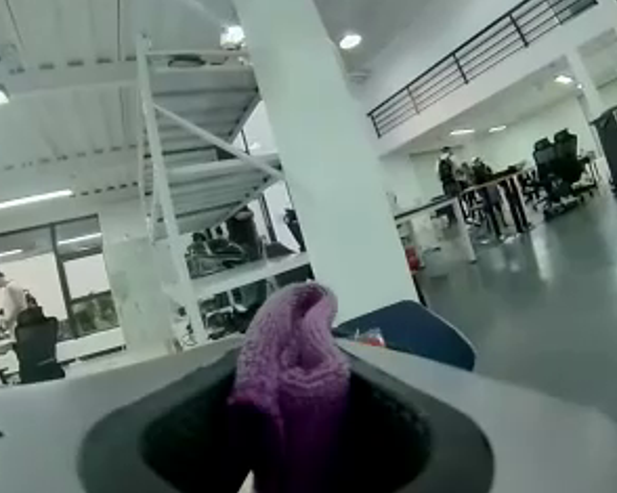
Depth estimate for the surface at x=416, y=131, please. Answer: 259.8in
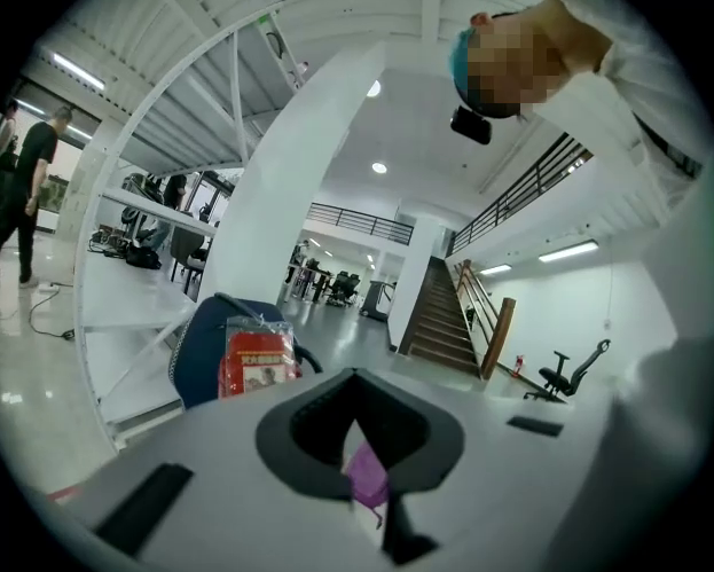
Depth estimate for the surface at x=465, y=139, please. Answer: 135.3in
